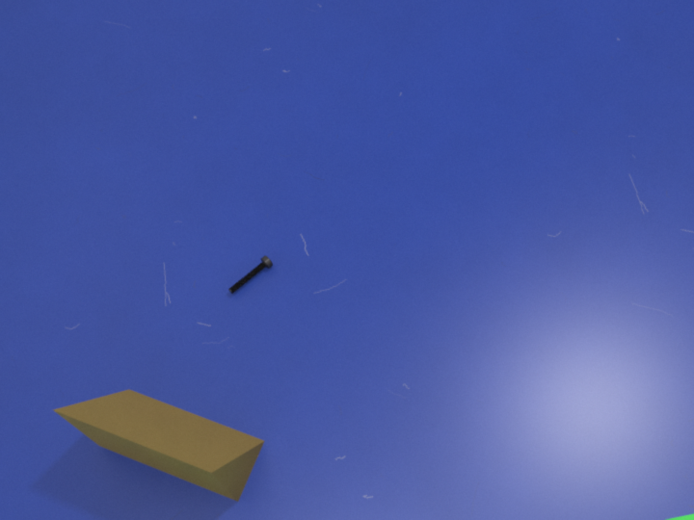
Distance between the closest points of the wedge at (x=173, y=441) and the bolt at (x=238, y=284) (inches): 2.1 in
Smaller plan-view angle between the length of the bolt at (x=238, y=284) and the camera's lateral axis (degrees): 42°
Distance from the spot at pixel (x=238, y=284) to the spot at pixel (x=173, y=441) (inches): 3.3 in
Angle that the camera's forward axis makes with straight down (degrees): 28°
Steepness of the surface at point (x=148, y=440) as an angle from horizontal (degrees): 63°
